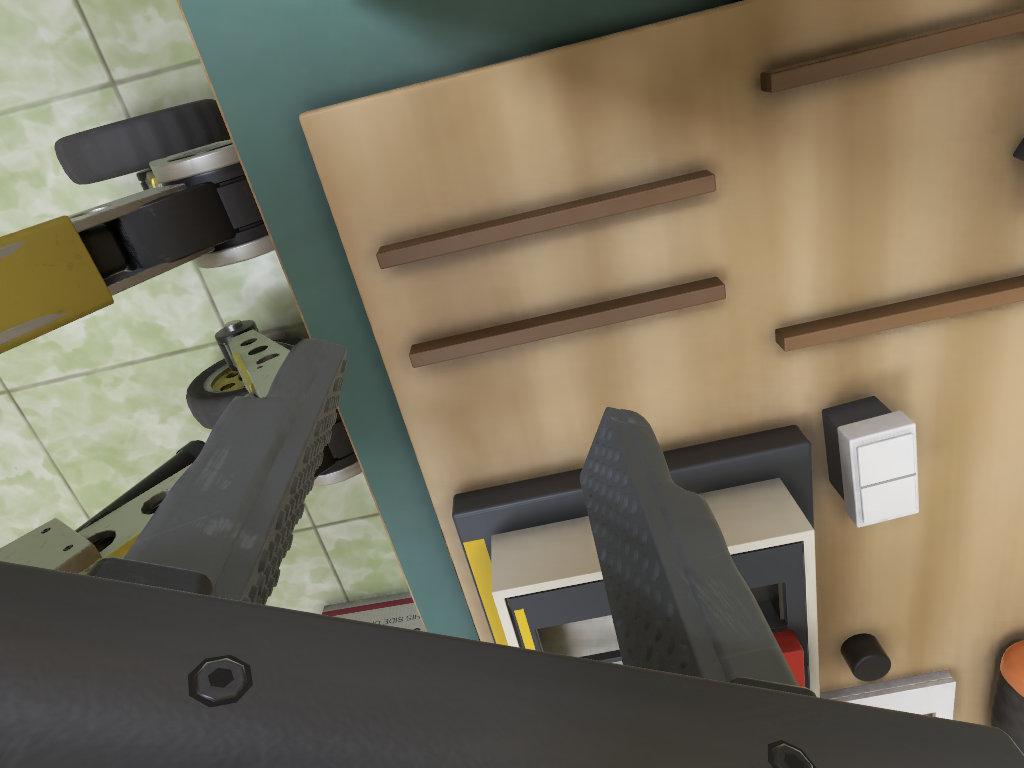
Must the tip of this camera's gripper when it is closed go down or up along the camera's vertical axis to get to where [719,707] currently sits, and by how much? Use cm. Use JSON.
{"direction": "down", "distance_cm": 2.4}

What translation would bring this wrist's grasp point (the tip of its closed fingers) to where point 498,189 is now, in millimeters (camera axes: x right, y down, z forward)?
(5, -75, 89)

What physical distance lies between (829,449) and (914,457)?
3.3 centimetres

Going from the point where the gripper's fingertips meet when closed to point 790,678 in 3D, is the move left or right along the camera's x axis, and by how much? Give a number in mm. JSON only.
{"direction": "right", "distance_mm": 46}

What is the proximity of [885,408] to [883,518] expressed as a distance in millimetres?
44

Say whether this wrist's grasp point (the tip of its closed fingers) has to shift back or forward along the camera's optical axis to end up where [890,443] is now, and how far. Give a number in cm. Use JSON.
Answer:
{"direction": "forward", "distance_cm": 10.6}

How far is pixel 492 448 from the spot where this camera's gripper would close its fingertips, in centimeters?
13.9

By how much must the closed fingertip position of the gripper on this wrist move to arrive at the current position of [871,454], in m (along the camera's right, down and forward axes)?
(0.146, 0.020, 0.108)

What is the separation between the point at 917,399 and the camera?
0.936 feet

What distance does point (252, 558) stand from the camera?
0.08 meters

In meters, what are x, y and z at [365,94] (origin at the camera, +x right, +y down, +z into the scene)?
(-0.051, -0.100, 0.237)

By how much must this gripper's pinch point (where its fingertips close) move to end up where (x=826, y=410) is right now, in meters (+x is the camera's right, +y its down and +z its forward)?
(0.140, 0.004, 0.131)

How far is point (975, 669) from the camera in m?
0.36

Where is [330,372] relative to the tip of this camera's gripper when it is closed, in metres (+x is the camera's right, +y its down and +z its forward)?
(-0.025, -0.009, -0.021)

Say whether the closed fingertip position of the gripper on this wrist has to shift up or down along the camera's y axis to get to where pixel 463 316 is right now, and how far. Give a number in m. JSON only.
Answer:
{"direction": "up", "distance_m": 0.033}

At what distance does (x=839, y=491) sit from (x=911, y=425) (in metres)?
0.05

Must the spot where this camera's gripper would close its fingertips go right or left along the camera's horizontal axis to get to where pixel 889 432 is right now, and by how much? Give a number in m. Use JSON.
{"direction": "right", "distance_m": 0.151}

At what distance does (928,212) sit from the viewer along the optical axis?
0.820ft

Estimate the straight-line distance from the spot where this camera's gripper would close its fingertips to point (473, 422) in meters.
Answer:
0.13

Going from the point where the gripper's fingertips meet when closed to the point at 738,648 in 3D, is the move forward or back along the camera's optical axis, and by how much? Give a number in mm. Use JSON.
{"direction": "back", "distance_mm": 60}
